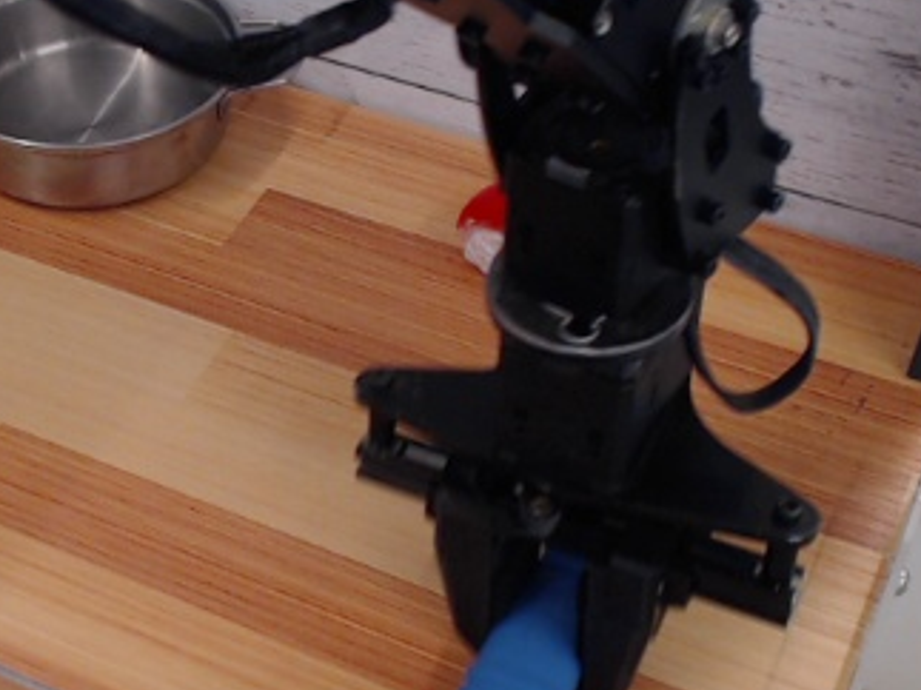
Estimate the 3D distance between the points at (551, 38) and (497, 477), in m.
0.146
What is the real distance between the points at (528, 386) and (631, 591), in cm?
5.3
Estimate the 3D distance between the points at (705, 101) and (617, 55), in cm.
3.1
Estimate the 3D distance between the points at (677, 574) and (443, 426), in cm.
5.9
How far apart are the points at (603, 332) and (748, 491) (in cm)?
5.6
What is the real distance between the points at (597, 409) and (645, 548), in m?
0.039
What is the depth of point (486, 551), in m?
0.387
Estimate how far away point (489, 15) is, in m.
0.271
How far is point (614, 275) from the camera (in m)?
0.323
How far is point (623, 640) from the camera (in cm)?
38.2
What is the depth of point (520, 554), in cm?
41.5
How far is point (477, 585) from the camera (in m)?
0.397
